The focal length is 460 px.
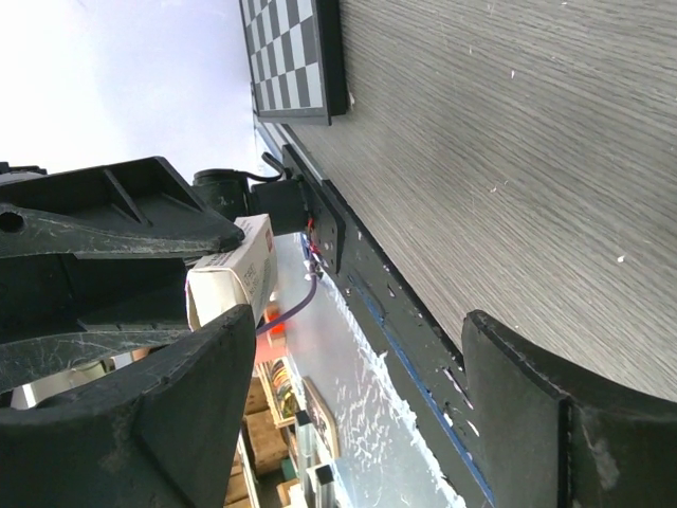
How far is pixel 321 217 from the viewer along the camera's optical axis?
1.642 feet

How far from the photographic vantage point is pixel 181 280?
218mm

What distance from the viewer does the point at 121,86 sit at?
68.3 centimetres

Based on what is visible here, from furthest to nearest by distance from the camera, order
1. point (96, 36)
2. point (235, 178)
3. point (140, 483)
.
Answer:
point (96, 36) > point (235, 178) > point (140, 483)

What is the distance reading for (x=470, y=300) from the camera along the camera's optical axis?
27.1cm

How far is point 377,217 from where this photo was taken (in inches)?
15.02

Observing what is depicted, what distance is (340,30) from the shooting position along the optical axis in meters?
0.369

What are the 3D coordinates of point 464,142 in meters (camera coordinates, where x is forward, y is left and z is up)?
(0.246, -0.069, 0.061)

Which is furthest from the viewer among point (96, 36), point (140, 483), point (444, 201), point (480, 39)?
point (96, 36)

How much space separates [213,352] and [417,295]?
24.6cm

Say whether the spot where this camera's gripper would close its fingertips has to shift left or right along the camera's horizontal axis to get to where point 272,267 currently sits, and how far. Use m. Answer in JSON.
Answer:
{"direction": "left", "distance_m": 0.032}

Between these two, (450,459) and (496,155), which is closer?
(496,155)

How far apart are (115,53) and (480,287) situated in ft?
2.077

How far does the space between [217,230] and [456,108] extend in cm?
15.3

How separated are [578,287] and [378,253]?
0.215 m

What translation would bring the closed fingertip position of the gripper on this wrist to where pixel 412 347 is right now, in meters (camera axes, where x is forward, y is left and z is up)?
(0.217, -0.053, -0.056)

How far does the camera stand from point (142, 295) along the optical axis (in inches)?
8.10

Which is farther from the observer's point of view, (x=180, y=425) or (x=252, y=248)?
(x=252, y=248)

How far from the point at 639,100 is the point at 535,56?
2.09 inches

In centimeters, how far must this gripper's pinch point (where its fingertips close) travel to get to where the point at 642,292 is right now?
10.6

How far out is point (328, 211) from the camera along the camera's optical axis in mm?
474

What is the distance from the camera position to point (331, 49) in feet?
1.211

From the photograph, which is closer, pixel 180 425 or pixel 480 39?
pixel 180 425

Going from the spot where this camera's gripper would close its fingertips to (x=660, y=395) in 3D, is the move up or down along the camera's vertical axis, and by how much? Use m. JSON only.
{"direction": "down", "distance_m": 0.033}

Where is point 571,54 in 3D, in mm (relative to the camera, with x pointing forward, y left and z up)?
(170, -90, 77)

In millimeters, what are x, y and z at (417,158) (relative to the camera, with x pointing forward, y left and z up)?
(298, -52, 63)

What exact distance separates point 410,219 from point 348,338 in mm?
227
